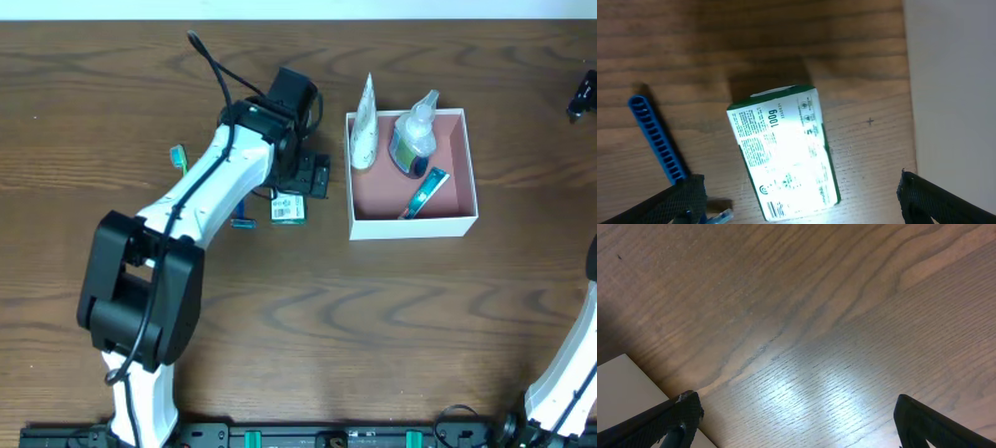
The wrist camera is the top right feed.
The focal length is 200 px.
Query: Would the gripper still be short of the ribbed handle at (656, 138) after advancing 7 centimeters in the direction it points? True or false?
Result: False.
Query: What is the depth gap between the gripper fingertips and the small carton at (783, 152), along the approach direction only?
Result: 3.2 centimeters.
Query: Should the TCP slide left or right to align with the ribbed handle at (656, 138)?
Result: Left.
